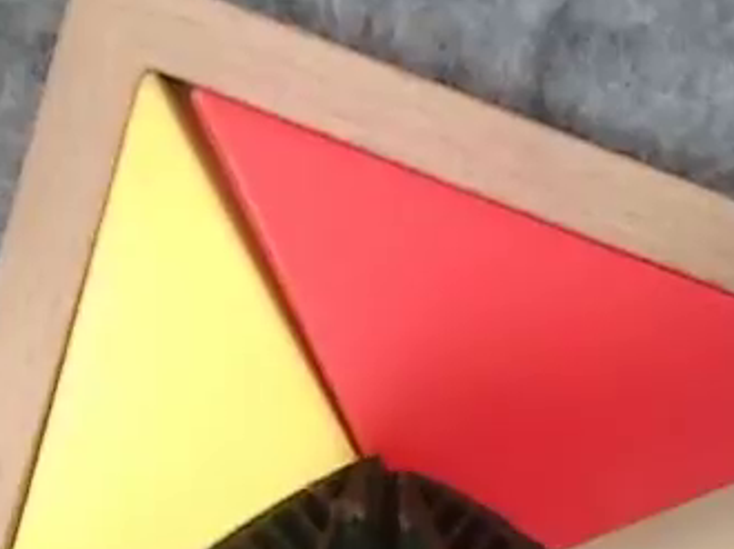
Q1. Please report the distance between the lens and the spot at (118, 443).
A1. 127 mm.

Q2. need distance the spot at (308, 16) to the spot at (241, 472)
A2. 56 mm.

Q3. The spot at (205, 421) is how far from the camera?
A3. 126 mm.

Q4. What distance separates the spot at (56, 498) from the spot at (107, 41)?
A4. 57 mm.

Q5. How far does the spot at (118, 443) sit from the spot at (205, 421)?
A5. 11 mm.

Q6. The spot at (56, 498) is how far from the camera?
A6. 129 mm.

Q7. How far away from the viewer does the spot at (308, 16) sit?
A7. 122 mm.

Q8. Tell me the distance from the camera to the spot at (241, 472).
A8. 127 mm.

